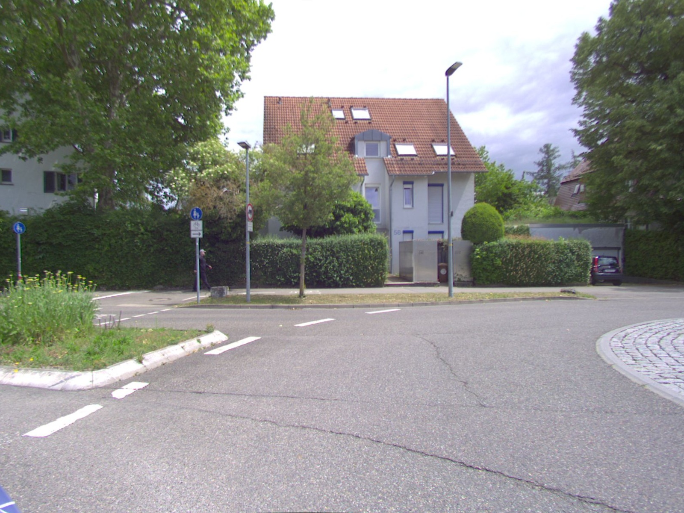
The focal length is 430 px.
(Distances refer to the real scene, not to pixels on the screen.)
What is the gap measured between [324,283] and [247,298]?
436 centimetres

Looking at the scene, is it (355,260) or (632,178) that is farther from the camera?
(632,178)

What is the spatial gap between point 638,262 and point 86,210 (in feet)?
96.9

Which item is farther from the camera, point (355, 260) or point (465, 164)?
point (465, 164)

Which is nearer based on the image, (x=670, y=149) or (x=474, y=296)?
(x=474, y=296)

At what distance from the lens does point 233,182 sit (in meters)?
18.3

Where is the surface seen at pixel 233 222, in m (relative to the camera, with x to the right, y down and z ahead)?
(-4.72, -1.44, 18.14)

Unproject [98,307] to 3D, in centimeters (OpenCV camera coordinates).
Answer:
(-463, 94, 778)

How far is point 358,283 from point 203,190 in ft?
25.6

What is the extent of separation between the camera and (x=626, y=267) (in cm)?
2699

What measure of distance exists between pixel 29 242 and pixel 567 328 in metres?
19.6

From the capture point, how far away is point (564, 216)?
104 ft

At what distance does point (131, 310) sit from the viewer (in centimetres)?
1291

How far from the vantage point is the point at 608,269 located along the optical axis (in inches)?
865

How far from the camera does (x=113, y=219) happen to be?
17.6m

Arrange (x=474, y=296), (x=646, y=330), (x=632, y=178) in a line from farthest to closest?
(x=632, y=178)
(x=474, y=296)
(x=646, y=330)

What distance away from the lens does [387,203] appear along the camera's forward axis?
80.4 feet

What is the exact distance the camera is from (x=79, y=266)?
17.3 metres

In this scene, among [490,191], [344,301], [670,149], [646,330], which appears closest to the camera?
[646,330]

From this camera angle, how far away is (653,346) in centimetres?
707

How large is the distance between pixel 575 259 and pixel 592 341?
15.0m

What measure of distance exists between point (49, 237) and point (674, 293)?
2606 cm

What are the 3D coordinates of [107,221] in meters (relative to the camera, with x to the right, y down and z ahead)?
(-10.08, -1.46, 17.58)
